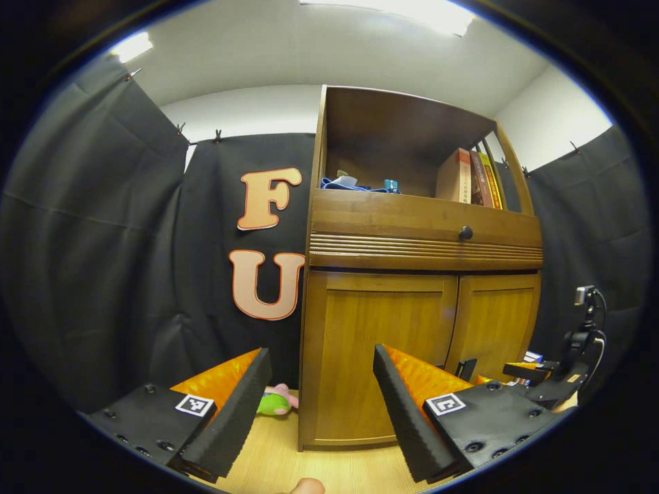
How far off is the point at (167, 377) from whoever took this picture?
537 mm or so.
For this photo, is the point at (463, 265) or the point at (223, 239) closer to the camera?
The point at (463, 265) sits closer.
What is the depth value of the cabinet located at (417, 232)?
It's 352 mm away.
